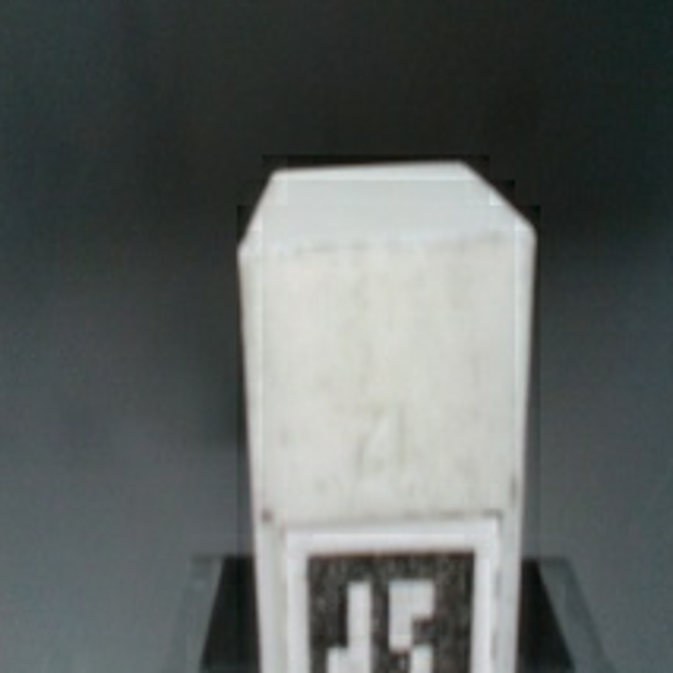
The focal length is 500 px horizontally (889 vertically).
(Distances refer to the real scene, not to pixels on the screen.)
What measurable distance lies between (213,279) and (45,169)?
0.032 metres

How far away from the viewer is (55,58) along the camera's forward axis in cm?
9.0

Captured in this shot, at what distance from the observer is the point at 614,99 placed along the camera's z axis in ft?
0.312

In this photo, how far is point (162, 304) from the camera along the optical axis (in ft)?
0.315

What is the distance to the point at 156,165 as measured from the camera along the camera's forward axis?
0.093 m

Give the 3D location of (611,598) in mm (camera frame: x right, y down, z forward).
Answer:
(61, 32, 110)

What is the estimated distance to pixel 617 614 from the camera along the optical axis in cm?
11.0

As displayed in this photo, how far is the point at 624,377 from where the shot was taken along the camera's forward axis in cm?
10.3

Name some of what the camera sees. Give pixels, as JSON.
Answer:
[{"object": "chunky white plastic leg", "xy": [371, 327]}, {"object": "black-and-white square tag", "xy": [380, 633]}]

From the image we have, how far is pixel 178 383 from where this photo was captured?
0.322 ft

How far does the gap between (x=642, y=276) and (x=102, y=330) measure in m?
0.107

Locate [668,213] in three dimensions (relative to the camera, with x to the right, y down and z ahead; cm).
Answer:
(6.6, -1.4, 9.9)

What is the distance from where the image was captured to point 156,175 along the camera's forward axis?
0.305 feet

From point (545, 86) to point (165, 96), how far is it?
7.1 centimetres

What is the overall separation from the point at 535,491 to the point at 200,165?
0.254 ft
